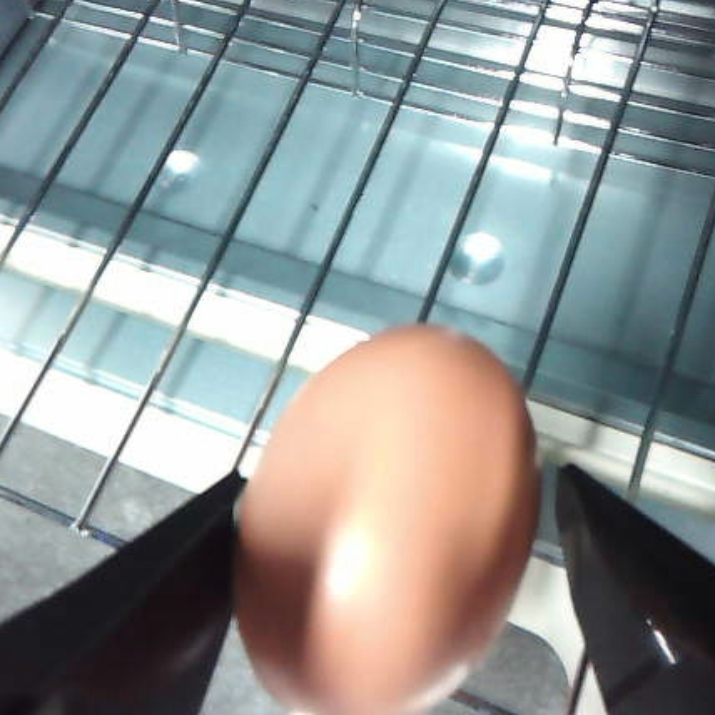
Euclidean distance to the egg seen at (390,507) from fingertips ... 29 mm
